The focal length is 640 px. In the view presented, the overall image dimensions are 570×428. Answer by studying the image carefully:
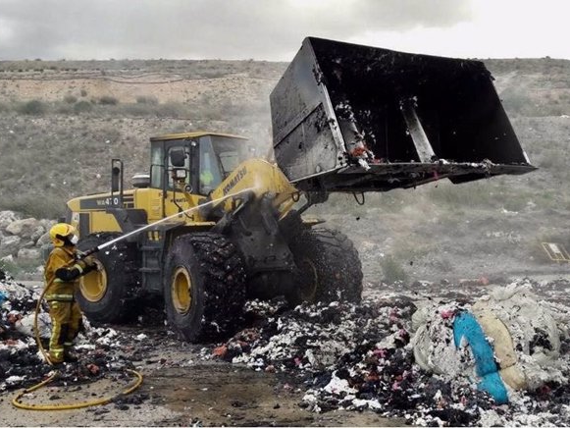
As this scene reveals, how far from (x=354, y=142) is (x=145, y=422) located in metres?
3.08

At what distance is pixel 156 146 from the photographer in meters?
8.70

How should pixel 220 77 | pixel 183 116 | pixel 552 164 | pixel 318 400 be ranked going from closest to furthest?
pixel 318 400
pixel 552 164
pixel 183 116
pixel 220 77

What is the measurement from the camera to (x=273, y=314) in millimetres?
7780

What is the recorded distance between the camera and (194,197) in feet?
26.7

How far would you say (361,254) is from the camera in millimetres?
15462

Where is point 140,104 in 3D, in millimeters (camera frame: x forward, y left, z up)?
(34886, 7797, 5916)

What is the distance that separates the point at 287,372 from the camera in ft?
20.5

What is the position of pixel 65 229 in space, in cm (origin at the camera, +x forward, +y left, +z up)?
(700, 238, -16)

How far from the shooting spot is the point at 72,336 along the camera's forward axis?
6862 mm

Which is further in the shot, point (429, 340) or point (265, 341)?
point (265, 341)

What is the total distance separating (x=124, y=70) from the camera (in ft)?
171

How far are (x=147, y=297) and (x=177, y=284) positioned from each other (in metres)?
1.54

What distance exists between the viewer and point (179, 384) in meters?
5.92

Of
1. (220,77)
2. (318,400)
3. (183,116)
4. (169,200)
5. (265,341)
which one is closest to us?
(318,400)

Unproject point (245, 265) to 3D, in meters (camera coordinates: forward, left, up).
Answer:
(7.32, 0.45, -0.59)

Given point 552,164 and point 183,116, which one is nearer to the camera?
point 552,164

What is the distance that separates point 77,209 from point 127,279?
2.12 meters

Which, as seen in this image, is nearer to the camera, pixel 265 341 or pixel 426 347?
pixel 426 347

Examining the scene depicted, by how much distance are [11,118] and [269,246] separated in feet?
86.5

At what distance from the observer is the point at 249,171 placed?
729cm

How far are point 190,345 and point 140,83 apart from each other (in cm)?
4060

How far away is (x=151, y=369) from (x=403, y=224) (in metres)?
11.7
